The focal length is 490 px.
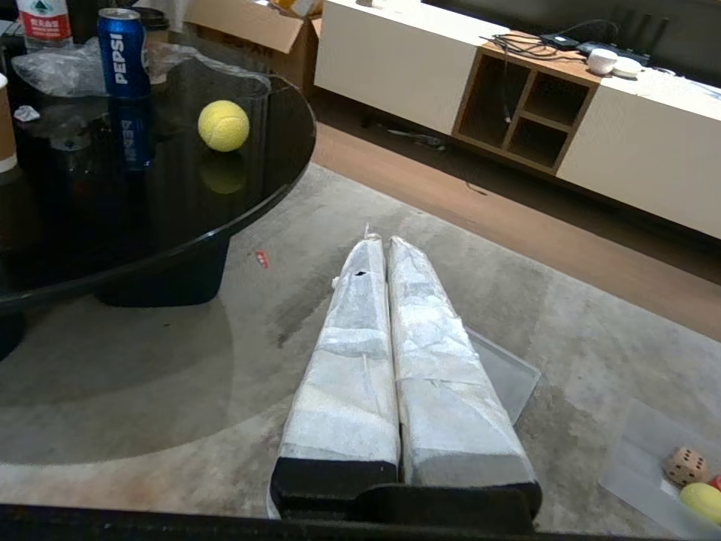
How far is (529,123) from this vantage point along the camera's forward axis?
5.388ft

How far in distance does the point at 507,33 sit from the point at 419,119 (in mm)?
404

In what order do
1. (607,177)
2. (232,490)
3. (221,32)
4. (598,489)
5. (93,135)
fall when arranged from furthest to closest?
1. (221,32)
2. (607,177)
3. (598,489)
4. (232,490)
5. (93,135)

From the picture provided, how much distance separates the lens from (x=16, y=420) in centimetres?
73.6

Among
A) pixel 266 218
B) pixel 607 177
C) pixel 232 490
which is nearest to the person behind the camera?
pixel 232 490

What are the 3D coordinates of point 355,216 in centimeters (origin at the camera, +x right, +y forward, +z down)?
(-1.7, 138.3, -15.1)

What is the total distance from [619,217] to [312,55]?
1.283 metres

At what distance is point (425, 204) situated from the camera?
1.521 meters

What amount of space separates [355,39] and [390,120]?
342 millimetres

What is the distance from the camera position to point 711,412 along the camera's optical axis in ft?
3.445

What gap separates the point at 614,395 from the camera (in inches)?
40.61

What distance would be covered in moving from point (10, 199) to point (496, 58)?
55.66 inches

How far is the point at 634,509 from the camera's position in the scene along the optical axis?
32.96 inches

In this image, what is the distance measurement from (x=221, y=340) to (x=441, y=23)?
1.331 m

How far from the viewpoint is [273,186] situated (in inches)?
23.45

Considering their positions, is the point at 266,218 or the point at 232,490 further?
the point at 266,218

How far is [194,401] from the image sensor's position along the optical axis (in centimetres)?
82.5

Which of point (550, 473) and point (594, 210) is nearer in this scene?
point (550, 473)

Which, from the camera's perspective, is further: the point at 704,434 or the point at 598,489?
the point at 704,434

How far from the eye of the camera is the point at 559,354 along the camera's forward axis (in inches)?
43.18

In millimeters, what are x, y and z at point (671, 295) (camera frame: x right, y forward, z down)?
(865, 1390, 71)

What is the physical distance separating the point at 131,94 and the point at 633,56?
153.3 cm

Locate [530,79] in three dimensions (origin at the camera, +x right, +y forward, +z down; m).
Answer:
(0.511, 1.496, -0.577)
